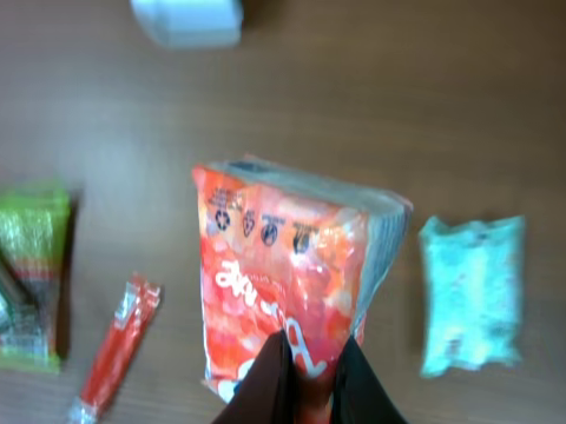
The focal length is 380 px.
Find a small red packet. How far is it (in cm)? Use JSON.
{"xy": [140, 302], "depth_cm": 37.2}
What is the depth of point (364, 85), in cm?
37.0
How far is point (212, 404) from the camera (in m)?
0.36
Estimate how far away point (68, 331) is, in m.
0.38
